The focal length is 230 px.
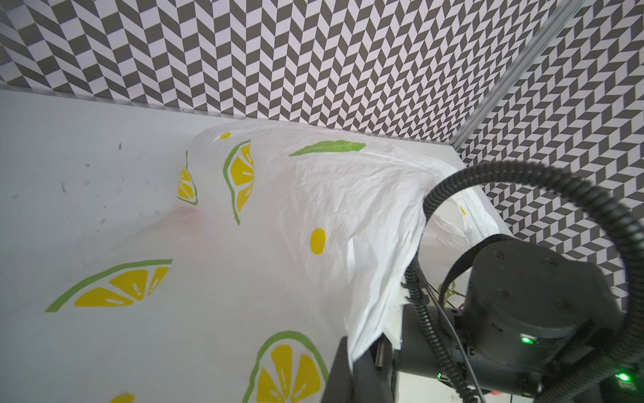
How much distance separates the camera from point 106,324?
249 millimetres

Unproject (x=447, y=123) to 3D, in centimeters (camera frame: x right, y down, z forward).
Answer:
(37.8, -29.4, 78.5)

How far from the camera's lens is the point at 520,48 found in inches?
25.10

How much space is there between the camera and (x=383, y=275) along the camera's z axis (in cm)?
9.1

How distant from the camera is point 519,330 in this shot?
127 mm

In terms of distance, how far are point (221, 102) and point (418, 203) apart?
0.518 meters

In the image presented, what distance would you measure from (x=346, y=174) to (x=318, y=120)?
1.708 feet

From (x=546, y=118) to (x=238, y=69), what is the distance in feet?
2.629

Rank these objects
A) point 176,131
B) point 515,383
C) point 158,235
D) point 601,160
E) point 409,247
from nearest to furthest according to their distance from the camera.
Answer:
point 409,247
point 515,383
point 158,235
point 176,131
point 601,160

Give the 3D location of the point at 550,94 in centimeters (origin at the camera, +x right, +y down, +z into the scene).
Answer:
(58.0, -31.0, 61.7)

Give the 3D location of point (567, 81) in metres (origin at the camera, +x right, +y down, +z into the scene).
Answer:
(0.592, -0.324, 0.582)

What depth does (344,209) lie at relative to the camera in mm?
116

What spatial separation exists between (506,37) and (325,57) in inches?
19.69

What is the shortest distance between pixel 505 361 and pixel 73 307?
0.413 meters

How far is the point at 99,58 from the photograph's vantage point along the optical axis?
1.213 ft

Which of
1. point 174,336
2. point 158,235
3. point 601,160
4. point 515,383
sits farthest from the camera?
point 601,160

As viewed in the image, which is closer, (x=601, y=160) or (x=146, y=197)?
(x=146, y=197)

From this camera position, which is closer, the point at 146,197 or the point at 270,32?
the point at 146,197

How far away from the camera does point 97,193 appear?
316 mm

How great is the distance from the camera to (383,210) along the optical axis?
0.107 meters

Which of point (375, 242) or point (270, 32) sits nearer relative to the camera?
point (375, 242)

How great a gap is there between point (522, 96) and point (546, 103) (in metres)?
0.070

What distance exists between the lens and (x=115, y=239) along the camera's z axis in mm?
295
